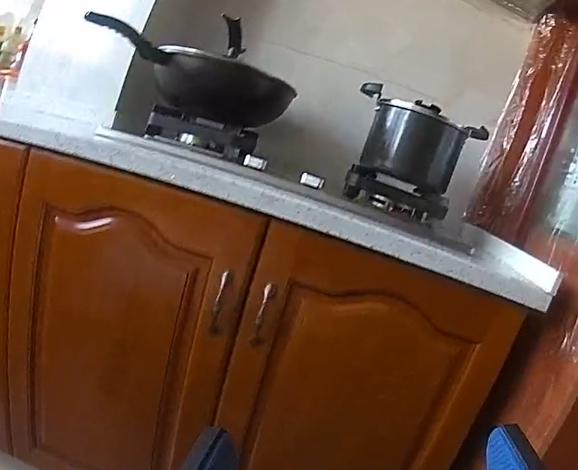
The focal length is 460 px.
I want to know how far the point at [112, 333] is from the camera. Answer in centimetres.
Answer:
80 cm.
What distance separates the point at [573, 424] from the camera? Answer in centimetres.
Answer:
63 cm.
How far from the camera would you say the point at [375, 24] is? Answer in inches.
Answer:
48 in.
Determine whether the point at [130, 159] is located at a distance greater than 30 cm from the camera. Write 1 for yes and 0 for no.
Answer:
1
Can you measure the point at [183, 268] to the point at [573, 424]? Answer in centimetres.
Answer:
71 cm.
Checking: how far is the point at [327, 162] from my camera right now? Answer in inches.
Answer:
50 in.
